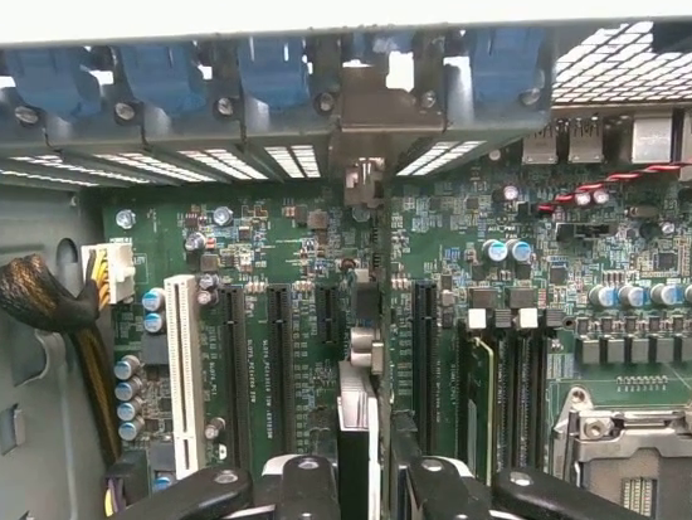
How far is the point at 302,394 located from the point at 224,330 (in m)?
0.04

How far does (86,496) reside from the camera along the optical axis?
197mm

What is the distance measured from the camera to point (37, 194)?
0.568 ft

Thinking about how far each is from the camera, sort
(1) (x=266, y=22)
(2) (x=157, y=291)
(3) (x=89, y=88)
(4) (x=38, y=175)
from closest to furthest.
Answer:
(1) (x=266, y=22) → (3) (x=89, y=88) → (4) (x=38, y=175) → (2) (x=157, y=291)

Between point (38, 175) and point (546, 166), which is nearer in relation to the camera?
point (38, 175)

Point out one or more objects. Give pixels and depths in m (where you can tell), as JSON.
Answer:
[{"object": "gpu", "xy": [356, 451]}, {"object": "CPU socket", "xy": [643, 443], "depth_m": 0.214}, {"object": "braided power cable", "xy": [37, 300]}, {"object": "green motherboard", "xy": [276, 231], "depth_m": 0.209}]

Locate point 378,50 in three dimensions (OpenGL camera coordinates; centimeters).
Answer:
(0.6, 4.0, -9.7)

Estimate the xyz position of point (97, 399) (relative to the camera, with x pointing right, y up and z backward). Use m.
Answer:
(-0.105, -0.059, -0.202)

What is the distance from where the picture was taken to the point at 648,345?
0.21 metres

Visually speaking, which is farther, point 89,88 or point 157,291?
point 157,291

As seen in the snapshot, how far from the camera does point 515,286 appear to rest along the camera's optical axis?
213 mm

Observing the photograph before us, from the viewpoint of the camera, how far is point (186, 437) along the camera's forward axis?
0.660ft

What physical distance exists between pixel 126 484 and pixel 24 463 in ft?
0.16

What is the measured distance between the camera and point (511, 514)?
0.10 metres

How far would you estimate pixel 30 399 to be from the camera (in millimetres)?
166

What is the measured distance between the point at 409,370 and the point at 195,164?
0.13 m

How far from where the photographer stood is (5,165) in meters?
0.12

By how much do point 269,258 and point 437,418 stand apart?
0.328 feet
